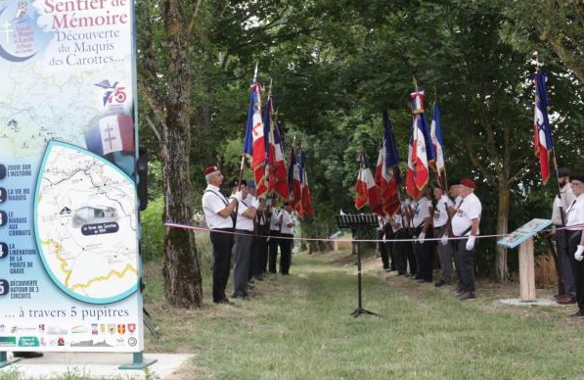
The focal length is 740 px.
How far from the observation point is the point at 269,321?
10963 millimetres

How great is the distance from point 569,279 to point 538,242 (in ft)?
15.1

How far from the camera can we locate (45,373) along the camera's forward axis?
22.9 feet

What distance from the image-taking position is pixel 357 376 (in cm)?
680

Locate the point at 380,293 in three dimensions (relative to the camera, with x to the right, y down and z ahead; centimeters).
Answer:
(181, 212, 1529)

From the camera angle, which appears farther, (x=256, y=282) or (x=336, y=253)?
(x=336, y=253)

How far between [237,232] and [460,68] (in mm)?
5949

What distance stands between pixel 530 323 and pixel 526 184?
7986 mm

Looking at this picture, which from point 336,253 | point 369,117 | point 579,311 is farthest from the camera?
point 336,253

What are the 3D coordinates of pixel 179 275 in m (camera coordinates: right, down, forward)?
(-1.73, 1.31, 11.44)

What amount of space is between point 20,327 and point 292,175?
14.6 meters

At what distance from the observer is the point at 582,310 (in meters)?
10.6

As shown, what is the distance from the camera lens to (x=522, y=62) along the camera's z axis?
15.6 meters

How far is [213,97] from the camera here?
19.7 m

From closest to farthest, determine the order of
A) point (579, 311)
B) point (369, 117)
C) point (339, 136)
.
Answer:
1. point (579, 311)
2. point (369, 117)
3. point (339, 136)

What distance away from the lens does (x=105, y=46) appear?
7.11 metres

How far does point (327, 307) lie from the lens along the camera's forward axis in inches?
502

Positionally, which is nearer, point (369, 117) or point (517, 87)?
point (517, 87)

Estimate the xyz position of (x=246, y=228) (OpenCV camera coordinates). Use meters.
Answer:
(-0.85, 0.72, 13.81)

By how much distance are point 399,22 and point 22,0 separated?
11.1 metres

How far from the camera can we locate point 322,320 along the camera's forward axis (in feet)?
35.5

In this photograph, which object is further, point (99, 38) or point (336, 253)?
point (336, 253)

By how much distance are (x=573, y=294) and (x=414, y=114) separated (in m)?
4.45
